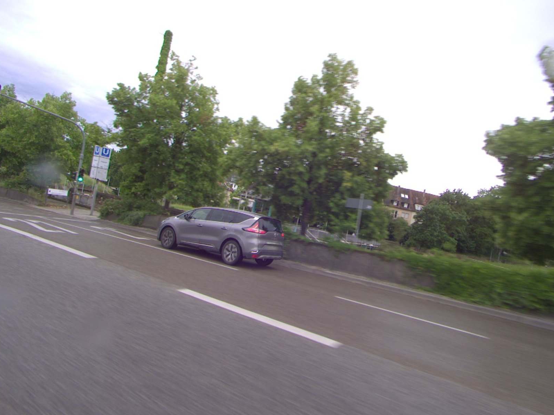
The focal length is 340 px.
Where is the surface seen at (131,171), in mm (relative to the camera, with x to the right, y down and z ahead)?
(-8318, -1966, 20157)

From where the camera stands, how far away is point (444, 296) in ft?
31.4

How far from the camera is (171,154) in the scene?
19.7 meters

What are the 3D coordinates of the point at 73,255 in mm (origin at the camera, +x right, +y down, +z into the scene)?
(-4400, 1016, 7674)

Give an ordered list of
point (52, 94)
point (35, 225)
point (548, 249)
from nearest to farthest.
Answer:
point (548, 249) < point (35, 225) < point (52, 94)

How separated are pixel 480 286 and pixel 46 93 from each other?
34.4 m

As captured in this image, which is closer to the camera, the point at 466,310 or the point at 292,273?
the point at 466,310

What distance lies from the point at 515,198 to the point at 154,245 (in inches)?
457

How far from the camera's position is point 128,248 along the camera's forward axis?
33.6ft

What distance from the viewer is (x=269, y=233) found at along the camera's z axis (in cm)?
983

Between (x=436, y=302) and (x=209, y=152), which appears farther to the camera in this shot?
(x=209, y=152)

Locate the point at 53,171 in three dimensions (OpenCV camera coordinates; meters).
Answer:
(-17.95, -2.76, 28.65)

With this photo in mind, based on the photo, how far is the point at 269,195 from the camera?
14.3 metres

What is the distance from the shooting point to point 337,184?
47.0 ft

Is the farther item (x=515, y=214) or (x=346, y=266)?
(x=346, y=266)

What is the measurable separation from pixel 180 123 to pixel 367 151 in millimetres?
9715

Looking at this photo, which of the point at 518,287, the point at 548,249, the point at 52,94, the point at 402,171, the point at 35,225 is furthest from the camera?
the point at 52,94

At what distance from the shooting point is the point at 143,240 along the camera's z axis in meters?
13.4

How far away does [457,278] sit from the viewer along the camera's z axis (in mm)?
9603

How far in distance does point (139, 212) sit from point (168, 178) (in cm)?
237

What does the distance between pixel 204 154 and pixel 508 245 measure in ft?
52.3

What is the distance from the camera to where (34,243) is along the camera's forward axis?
8.55 m

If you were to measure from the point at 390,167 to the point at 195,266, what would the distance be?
9825 mm
